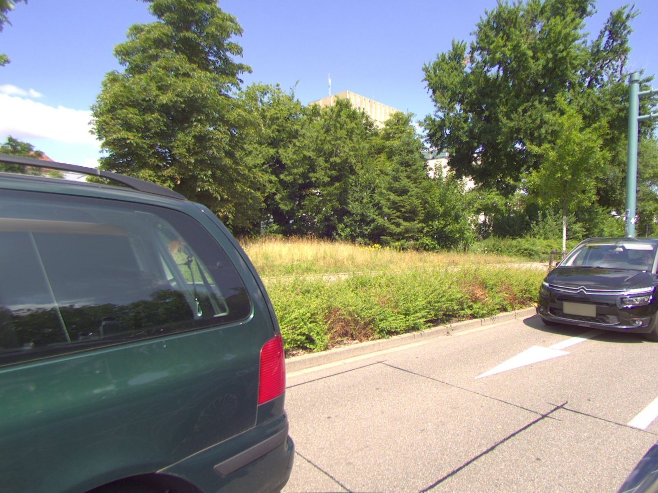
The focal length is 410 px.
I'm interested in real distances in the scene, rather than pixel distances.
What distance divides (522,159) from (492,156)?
5.04 m

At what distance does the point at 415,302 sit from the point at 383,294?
1.79 feet

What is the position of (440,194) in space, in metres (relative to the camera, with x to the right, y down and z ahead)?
(6.29, -2.77, 22.63)

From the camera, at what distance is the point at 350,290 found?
19.4ft

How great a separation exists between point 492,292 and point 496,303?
0.25 metres

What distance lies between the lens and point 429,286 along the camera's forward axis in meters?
7.02

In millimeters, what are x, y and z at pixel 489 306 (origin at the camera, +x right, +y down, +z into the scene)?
(3013, 1083, 7567)

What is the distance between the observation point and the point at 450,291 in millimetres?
7034

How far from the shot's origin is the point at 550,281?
710 cm

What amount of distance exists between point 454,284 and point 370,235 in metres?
19.0

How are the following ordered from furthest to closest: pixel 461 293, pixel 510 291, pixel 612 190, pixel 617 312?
pixel 612 190
pixel 510 291
pixel 461 293
pixel 617 312

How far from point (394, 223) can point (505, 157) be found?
39.2 ft

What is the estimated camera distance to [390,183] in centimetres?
2373

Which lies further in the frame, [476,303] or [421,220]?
[421,220]

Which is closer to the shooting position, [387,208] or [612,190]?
[387,208]

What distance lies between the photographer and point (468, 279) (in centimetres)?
793

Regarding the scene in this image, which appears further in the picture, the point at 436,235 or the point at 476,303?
the point at 436,235

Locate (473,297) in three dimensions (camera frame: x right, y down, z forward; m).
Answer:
(2.78, 0.94, 7.71)

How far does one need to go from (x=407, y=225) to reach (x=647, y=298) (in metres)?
16.4

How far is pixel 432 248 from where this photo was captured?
22.5 metres

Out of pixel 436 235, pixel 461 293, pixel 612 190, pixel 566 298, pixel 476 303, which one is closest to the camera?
pixel 566 298

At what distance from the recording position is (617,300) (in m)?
6.06

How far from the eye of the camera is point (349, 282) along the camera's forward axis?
7.09 m
